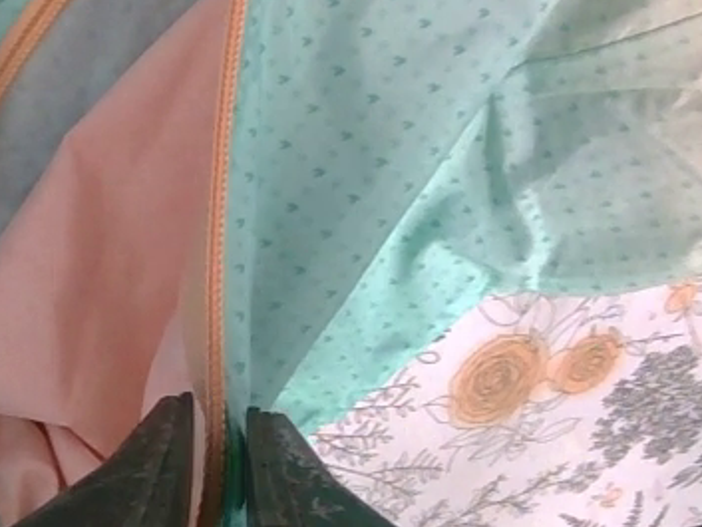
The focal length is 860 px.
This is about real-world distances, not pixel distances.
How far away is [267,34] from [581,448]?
9.23 inches

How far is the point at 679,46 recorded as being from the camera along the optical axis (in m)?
0.23

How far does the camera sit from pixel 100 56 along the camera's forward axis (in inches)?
7.16

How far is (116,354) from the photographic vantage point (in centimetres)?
18.0

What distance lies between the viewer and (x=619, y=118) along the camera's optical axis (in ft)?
0.77

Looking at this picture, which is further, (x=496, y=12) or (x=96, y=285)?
(x=496, y=12)

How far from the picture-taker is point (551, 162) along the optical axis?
0.801ft

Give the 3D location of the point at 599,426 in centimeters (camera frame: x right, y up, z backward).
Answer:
(9.7, -6.5, -35.2)

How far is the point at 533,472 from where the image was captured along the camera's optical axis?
0.35m

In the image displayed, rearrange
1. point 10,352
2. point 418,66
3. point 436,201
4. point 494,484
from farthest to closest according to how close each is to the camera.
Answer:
1. point 494,484
2. point 436,201
3. point 418,66
4. point 10,352

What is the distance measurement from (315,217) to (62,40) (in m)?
0.07

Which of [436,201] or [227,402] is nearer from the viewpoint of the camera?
[227,402]

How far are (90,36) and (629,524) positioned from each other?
1.094ft

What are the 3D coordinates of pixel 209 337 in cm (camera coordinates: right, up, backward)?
(-2.4, -1.2, -14.2)

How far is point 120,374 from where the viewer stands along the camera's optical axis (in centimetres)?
18.1

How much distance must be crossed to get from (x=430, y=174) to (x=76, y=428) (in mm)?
103

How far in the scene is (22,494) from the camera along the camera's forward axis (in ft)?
0.60
